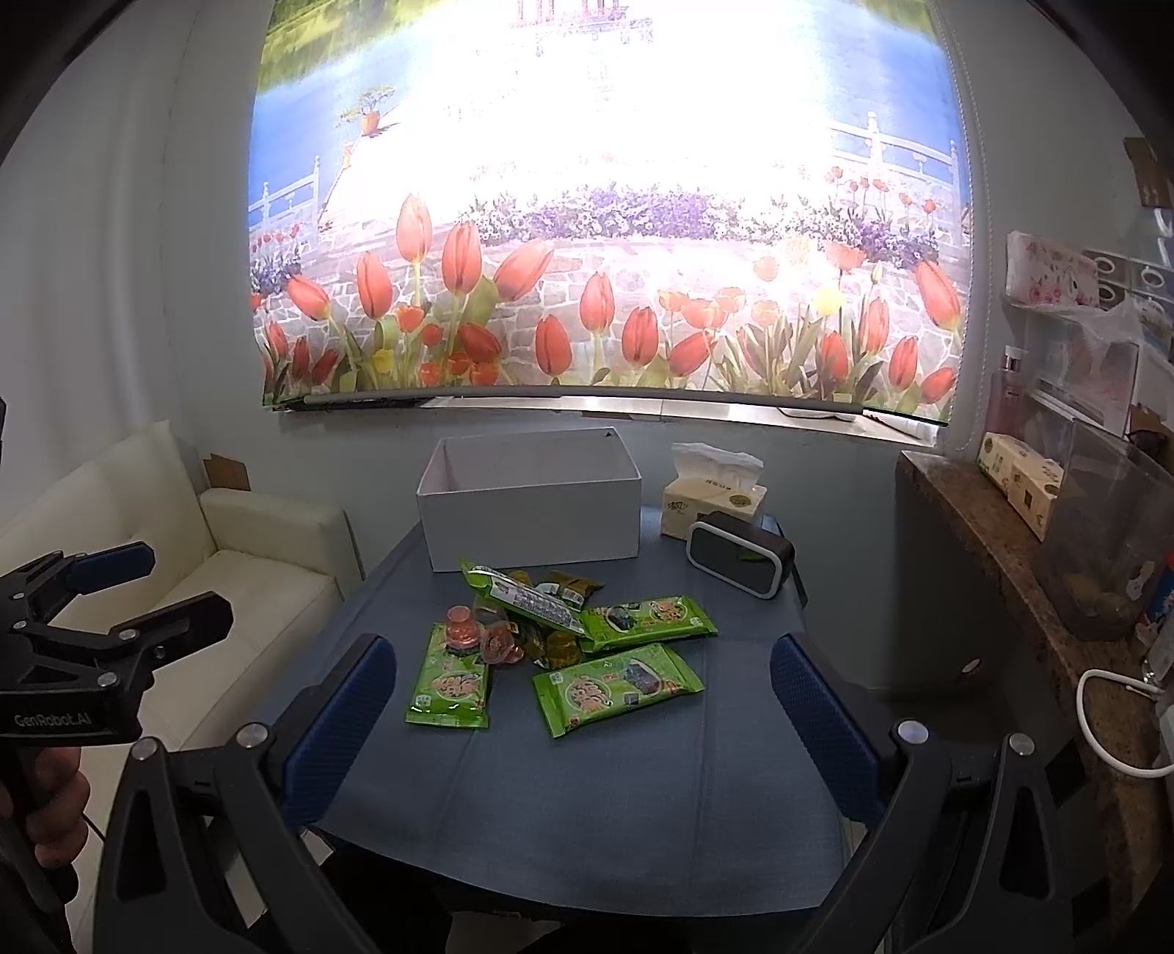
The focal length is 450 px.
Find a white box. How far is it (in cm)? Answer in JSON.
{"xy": [536, 498], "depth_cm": 55.8}
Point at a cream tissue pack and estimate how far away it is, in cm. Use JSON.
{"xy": [715, 478], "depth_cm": 61.8}
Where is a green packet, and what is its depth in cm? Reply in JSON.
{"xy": [593, 690], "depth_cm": 40.4}
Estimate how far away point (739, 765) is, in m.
0.332
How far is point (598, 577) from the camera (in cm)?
58.5
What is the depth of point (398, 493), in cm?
97.3
